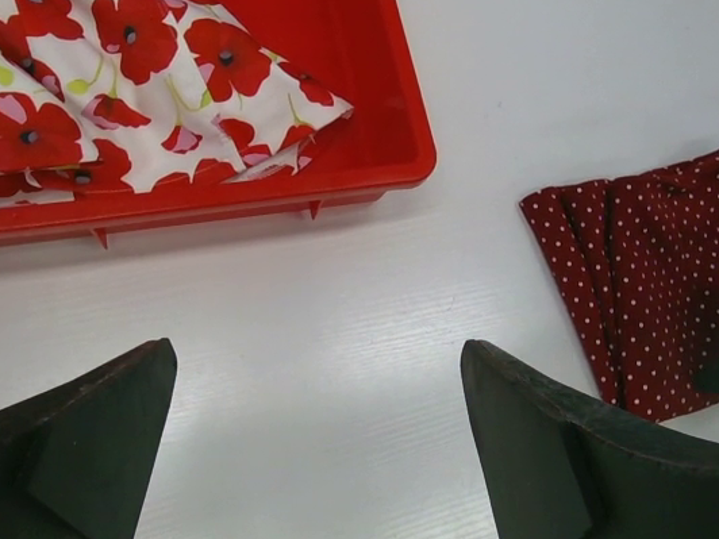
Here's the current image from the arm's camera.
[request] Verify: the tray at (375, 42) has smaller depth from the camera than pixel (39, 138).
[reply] no
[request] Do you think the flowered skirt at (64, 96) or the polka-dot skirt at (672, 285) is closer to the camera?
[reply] The flowered skirt, I think.
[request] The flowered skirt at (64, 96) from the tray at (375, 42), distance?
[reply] That's roughly 0.215 metres.
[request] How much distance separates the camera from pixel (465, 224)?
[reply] 0.428 metres or so.
